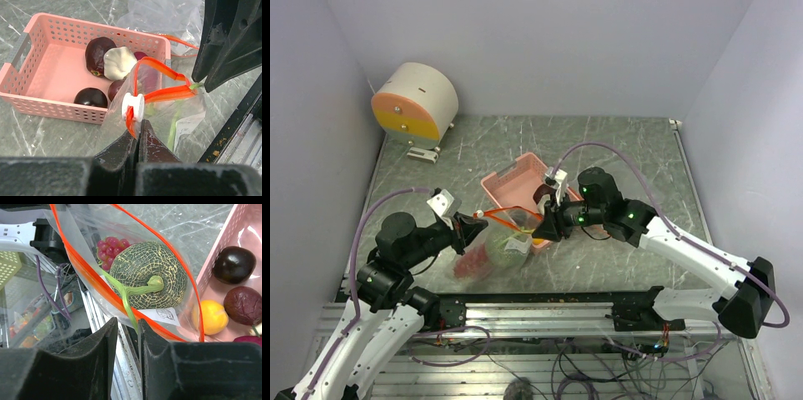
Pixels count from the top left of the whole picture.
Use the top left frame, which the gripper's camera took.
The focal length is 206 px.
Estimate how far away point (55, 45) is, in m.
0.492
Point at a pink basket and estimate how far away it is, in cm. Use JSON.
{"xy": [96, 28], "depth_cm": 44.9}
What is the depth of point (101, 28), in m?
0.451
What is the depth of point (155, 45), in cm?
47.7
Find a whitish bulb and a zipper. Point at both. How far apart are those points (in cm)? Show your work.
Whitish bulb: at (120, 62), depth ≈ 44.0 cm
Zipper: at (164, 93), depth ≈ 17.7 cm
Offset in the image plane ≈ 10.7 cm
Depth offset = 44.0 − 17.7 = 26.3 cm
Distance = √(offset in the image plane² + depth offset²) = √(10.7² + 26.3²) = 28.4 cm
